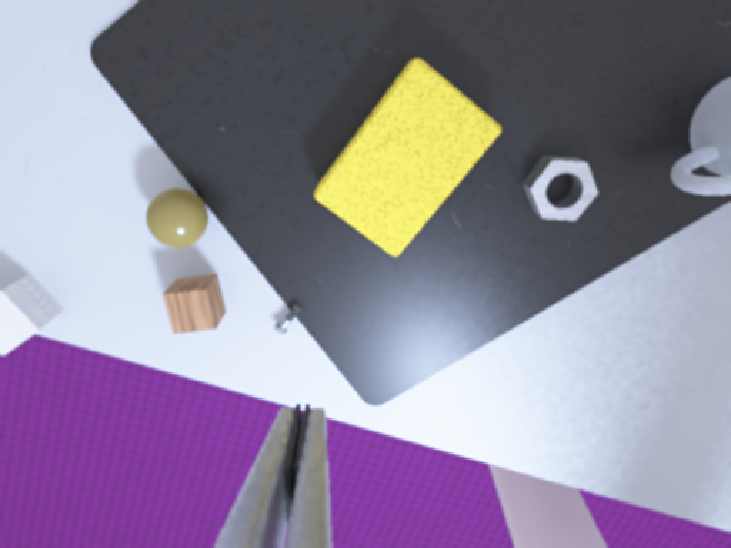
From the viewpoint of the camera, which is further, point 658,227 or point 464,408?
point 464,408

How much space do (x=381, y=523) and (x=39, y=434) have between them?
784 millimetres

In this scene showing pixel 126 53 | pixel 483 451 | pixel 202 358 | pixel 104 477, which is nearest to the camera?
pixel 126 53

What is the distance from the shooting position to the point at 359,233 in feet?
1.301

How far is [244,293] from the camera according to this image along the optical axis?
1.362 feet

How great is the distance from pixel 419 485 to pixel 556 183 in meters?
1.026

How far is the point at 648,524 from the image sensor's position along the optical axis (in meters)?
1.293

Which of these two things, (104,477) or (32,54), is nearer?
(32,54)

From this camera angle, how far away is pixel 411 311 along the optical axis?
417mm

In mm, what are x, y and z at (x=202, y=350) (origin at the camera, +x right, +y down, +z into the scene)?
(-126, 59, 432)

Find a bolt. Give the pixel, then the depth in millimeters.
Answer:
(286, 320), 412 millimeters

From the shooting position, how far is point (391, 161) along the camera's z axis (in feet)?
1.134

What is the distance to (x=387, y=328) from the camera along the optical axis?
0.422 metres

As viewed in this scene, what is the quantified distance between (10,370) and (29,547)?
479 mm

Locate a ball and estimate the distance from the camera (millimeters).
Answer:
[177,217], 354 millimeters

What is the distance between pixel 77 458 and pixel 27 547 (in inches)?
11.87

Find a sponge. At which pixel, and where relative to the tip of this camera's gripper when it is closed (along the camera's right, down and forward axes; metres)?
(406, 157), offset (0.037, -0.102, 0.235)

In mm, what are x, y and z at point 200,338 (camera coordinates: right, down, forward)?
(-126, 50, 428)

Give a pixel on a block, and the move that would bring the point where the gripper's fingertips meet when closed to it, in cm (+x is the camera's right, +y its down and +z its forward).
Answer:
[194, 304], offset (-10.5, -0.9, 27.5)

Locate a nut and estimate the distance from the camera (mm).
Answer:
(574,196), 376 mm

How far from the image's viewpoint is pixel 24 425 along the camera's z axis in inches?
47.43

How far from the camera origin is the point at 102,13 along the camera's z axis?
1.150 ft
